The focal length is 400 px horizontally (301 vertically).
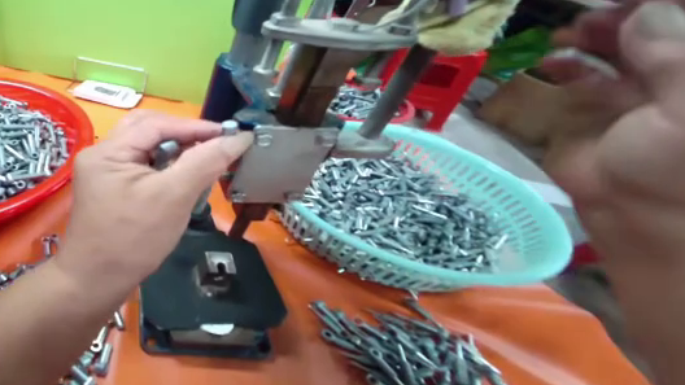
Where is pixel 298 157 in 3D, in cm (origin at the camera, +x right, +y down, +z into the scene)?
(-2.1, -2.6, 28.1)

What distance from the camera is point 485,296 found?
24.18 inches

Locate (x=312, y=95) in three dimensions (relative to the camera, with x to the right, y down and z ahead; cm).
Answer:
(-0.9, -6.7, 24.1)

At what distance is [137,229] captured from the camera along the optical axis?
180mm

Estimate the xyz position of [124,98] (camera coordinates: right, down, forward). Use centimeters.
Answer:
(-34.0, -19.7, 65.0)

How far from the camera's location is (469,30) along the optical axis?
249 millimetres

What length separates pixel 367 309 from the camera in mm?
534

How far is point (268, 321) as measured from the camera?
45.0 cm

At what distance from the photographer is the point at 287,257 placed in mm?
546

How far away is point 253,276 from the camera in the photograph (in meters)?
0.465

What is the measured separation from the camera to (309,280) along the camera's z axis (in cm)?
53.5

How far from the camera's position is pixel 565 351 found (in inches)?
24.17
